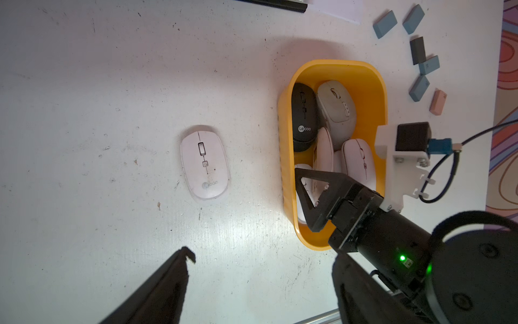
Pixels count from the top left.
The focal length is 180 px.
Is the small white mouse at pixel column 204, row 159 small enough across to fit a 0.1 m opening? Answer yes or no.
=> yes
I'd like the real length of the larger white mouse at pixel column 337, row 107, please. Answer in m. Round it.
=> 0.09
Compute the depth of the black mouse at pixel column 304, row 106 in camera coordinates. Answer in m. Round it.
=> 0.27
